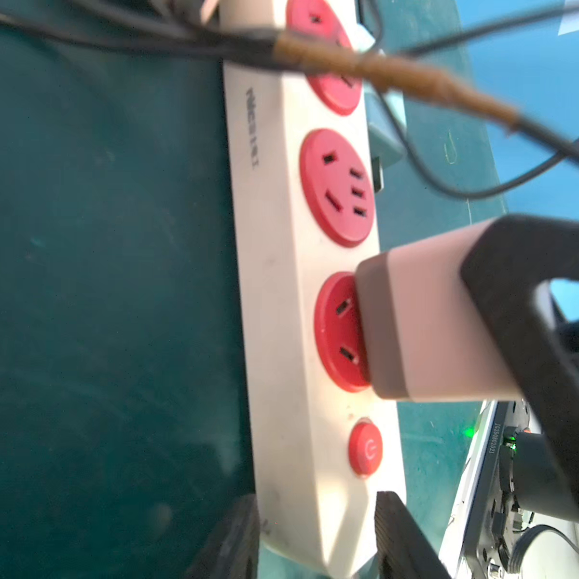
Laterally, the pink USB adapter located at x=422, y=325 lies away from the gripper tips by 3 cm right.
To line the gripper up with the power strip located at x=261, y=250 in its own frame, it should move 2 cm left and 6 cm up.
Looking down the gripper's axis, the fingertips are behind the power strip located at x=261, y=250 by 4 cm.
